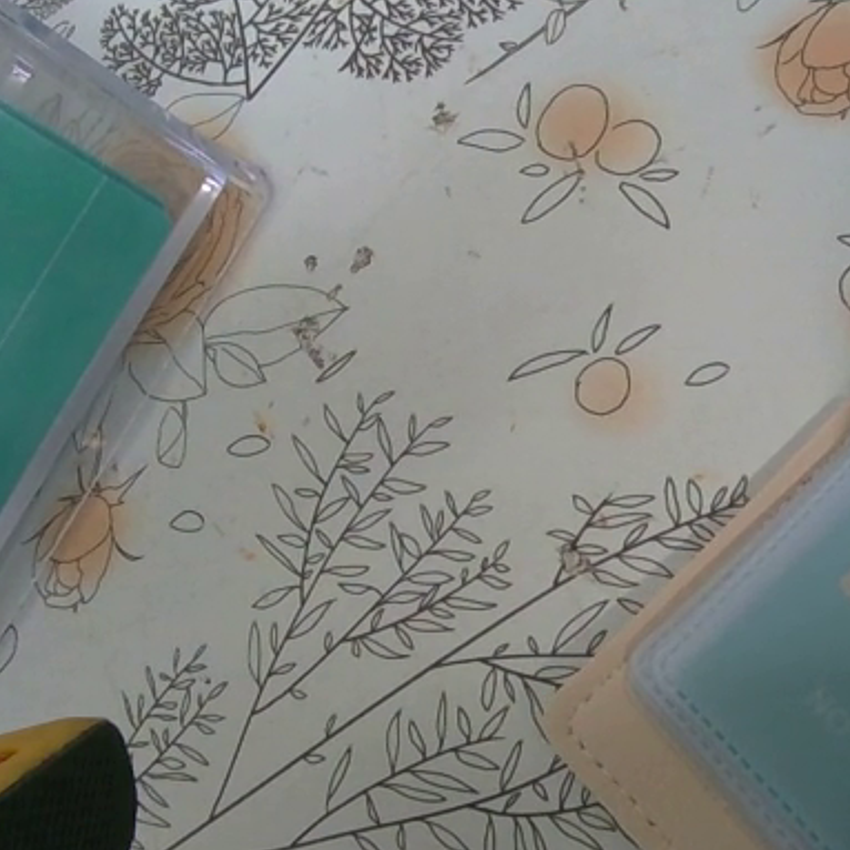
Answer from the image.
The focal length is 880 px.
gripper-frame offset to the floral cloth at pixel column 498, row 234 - 0.8 centimeters left, 4.2 centimeters up, 6.5 centimeters forward.
